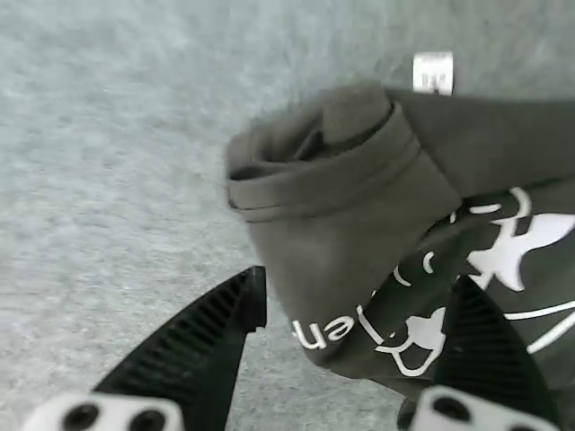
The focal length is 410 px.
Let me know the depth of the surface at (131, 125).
Around 16.8 centimeters.

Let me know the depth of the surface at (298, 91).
Around 16.0 centimeters.

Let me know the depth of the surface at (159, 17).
Around 15.1 centimeters.

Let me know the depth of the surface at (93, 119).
Around 16.8 centimeters.

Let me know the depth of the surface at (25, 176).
Around 18.0 centimeters.

